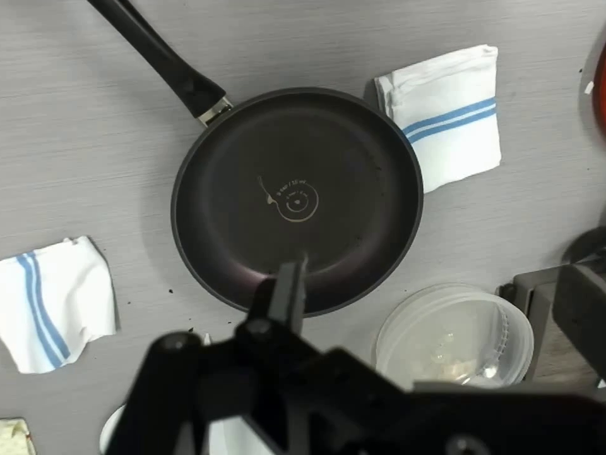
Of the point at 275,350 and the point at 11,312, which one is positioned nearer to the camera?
the point at 275,350

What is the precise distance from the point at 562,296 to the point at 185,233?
1.548 feet

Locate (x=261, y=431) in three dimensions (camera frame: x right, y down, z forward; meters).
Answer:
(-0.010, 0.049, 0.111)

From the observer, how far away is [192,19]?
50.2cm

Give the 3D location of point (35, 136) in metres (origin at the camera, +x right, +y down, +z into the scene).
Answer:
(-0.294, -0.100, 0.538)

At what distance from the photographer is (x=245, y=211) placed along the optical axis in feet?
1.993

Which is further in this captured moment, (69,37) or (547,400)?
(69,37)

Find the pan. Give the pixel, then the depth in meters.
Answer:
(314,158), 0.583 meters

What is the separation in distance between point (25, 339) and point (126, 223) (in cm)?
22.3

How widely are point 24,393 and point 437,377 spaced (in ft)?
2.018

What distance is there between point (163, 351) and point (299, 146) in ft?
1.597

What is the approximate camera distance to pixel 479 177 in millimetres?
635

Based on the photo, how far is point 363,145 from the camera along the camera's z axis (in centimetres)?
56.8

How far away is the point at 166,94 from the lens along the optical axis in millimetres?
534

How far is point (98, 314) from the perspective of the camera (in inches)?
25.67

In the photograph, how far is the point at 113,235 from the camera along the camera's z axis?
0.604m

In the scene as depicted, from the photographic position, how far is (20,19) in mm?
484

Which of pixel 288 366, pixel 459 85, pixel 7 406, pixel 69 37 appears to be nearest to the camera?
pixel 288 366
